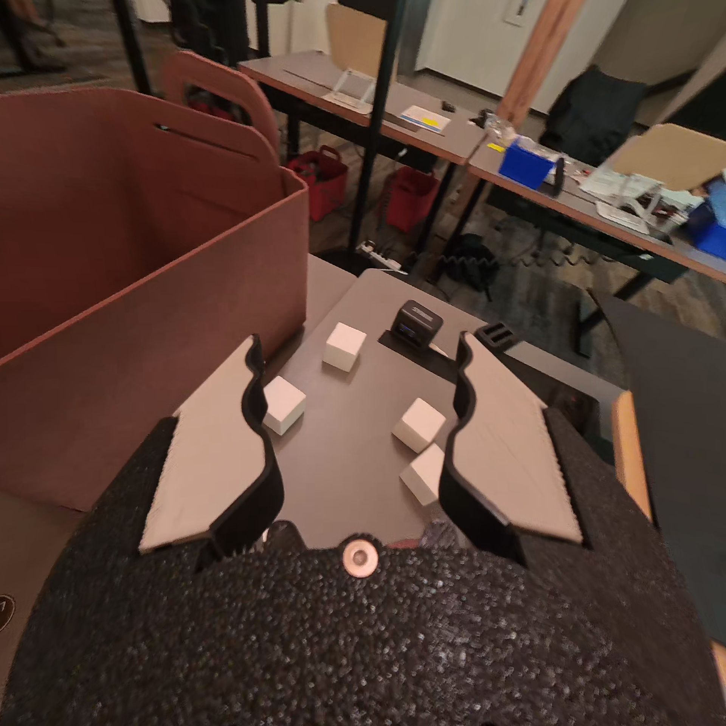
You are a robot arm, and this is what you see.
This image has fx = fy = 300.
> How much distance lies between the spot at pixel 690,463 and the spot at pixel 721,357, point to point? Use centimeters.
Roughly 26.3cm in a straight line.
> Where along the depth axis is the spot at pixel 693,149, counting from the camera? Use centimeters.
111.7cm, roughly.
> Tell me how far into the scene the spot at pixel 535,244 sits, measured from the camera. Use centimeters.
It's roughly 259.7cm from the lens.
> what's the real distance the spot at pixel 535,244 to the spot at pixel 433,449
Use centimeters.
They're about 283.0cm apart.
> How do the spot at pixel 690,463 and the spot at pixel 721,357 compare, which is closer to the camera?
Closer: the spot at pixel 690,463
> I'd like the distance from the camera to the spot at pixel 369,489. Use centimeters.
Looks like 39.9cm.
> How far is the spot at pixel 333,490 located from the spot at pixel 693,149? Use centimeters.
They're about 172.9cm apart.
